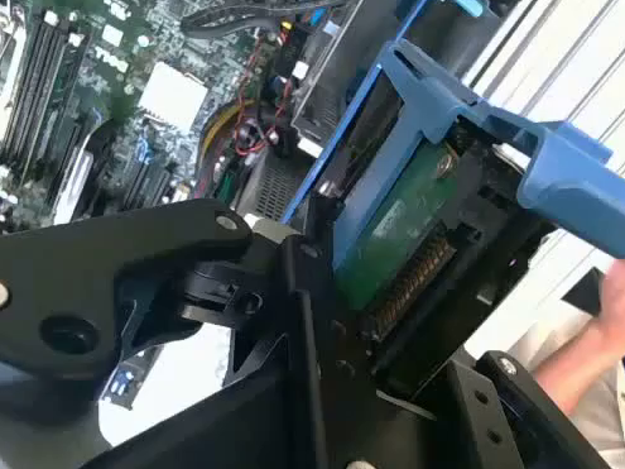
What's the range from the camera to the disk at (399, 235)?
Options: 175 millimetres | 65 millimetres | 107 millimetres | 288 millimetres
107 millimetres
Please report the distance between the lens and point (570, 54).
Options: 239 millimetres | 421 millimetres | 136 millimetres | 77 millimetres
421 millimetres
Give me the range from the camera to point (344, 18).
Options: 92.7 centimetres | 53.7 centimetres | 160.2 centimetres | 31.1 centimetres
31.1 centimetres
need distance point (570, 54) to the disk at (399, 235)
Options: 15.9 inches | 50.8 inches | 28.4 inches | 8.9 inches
15.9 inches
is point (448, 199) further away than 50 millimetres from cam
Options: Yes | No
Yes
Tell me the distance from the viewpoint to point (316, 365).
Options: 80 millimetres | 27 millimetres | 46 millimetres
80 millimetres
